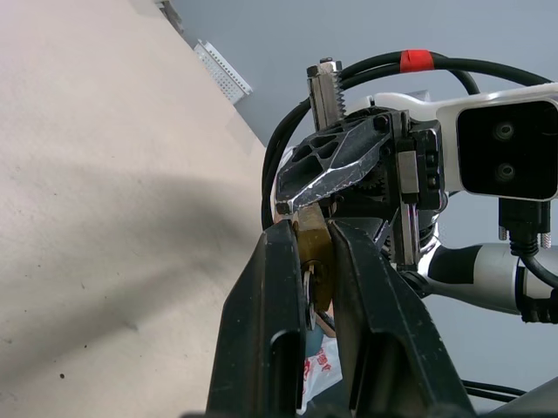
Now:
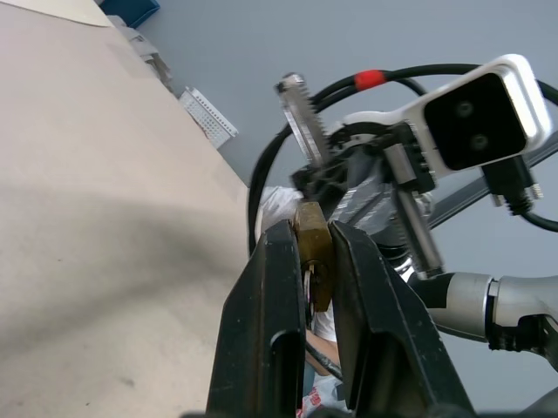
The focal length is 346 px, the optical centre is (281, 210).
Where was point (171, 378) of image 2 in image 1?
[178, 326]
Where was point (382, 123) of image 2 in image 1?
moved
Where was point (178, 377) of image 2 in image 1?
[185, 326]
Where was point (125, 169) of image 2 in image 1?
[131, 108]
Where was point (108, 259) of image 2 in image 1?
[111, 198]
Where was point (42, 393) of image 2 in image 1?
[34, 330]
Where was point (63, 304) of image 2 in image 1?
[59, 240]
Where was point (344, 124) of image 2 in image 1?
moved
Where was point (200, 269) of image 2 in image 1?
[210, 219]
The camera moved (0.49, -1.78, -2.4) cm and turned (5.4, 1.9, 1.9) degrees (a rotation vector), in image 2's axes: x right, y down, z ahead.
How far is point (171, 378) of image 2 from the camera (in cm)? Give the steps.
In image 1: (178, 326)
Lens distortion: small
Without the rotation = (178, 326) rotated by (-5.4, -1.9, -1.9) degrees = (166, 369)
Disparity in y = 369 − 378 = -9 px, too small to triangulate
Depth by eye ≈ 22.2 cm
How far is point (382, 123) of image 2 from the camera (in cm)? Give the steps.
In image 1: it moved, so can't triangulate
Depth by eye ≈ 18.4 cm
